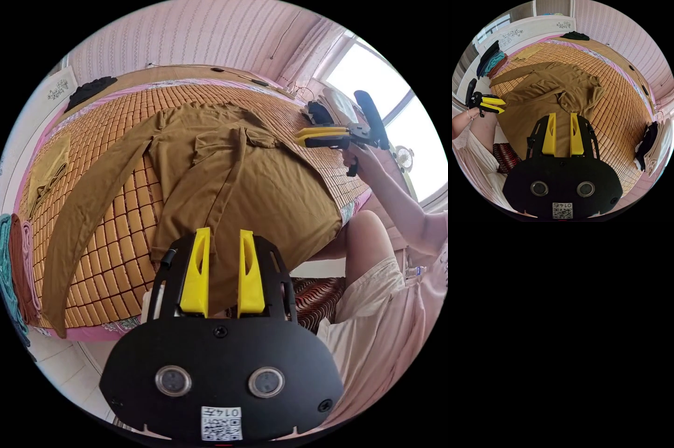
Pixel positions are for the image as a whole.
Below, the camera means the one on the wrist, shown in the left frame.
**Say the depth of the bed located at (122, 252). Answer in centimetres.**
About 15.8 centimetres from the camera.

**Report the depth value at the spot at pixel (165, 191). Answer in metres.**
Around 0.201 metres.

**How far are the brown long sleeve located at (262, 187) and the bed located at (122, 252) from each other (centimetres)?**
Roughly 27.3 centimetres in a straight line.

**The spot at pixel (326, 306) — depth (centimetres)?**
23.5 centimetres, roughly.

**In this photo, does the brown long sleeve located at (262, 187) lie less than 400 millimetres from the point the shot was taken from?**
Yes.

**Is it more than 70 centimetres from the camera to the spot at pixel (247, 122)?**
No.

